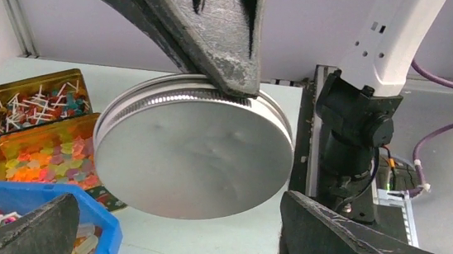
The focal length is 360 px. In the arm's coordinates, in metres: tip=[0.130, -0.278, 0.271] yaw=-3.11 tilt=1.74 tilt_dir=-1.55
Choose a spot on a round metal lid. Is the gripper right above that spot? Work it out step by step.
Round metal lid: pixel (195, 151)
Going straight down, the gripper lands at: (176, 198)
Offset right in the image ~ 0.009 m
Offset up in the image ~ 0.004 m
Image right, in the arm's axes = (cos(yaw), sin(yaw)) = (cos(-3.11), sin(-3.11)) = (-1.000, -0.032)
Image up, in the arm's axes = (-sin(yaw), cos(yaw)) = (0.032, -1.000)
Move = offset right * image right + offset up * image up = 0.009 * (-1.000, -0.032) + 0.004 * (0.032, -1.000) = (-0.009, -0.004) m
Goal = tip + move = (0.130, -0.278) + (-0.009, -0.004) = (0.121, -0.282) m
Length of the move = sqrt((-0.009)**2 + (-0.004)**2) = 0.010 m
Lined up (within 0.02 m)? 0.010 < 0.02, so yes
